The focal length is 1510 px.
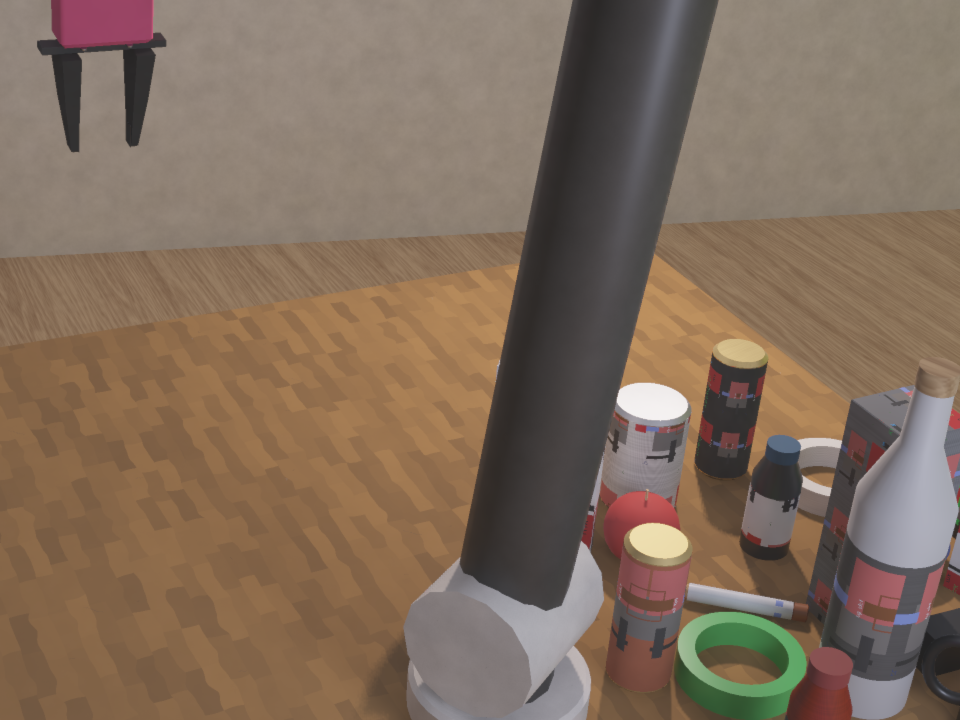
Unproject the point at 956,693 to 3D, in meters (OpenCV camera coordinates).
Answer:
(0.376, 0.263, 1.195)

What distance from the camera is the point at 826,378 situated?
11.361ft

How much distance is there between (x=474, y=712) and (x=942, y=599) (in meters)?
0.47

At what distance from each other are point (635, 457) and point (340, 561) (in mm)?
283

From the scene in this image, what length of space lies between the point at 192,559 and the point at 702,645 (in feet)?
1.46

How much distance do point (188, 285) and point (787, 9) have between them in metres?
1.69

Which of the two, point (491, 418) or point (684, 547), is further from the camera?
point (684, 547)

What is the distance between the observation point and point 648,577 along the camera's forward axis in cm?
114.9

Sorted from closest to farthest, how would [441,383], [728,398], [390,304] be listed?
1. [728,398]
2. [441,383]
3. [390,304]

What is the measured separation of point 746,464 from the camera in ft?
4.87

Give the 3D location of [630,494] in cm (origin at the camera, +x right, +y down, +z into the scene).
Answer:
(13.4, 12.0, 134.7)

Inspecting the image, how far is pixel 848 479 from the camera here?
123.6 centimetres

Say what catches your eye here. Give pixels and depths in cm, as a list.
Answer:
- marker (747,602): 130.0 cm

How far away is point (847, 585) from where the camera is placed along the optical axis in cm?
116.4

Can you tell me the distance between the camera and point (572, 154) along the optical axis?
0.90 metres

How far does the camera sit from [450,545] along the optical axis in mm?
1362

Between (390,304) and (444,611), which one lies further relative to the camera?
(390,304)

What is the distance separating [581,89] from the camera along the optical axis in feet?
2.90
